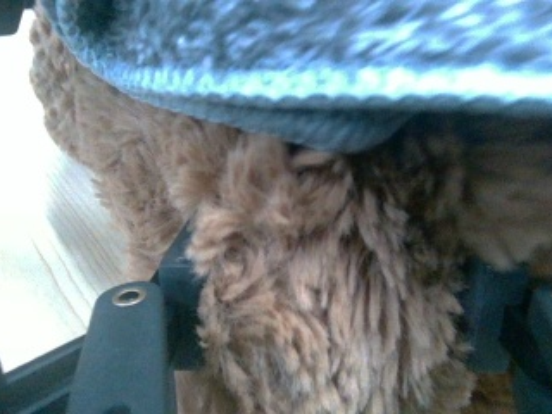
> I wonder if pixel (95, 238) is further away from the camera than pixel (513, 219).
Yes.
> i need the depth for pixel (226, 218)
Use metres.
Approximately 0.075 m.
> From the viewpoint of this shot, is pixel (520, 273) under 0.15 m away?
Yes.
